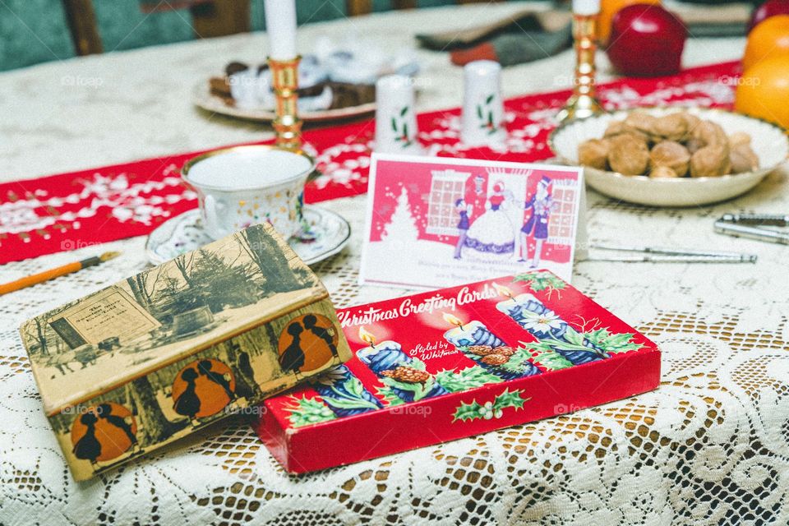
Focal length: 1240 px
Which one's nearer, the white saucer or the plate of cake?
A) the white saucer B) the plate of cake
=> A
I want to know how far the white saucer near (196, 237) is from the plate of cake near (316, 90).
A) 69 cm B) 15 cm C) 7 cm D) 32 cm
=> D
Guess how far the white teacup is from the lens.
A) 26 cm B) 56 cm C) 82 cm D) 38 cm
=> C
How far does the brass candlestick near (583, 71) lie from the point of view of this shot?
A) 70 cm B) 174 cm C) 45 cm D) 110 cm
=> D
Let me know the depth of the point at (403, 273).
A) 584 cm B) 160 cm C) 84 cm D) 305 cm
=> C
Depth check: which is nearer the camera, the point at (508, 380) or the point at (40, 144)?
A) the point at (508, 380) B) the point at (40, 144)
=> A
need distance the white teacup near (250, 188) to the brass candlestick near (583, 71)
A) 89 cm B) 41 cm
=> B
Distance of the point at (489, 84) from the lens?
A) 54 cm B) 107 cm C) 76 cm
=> B
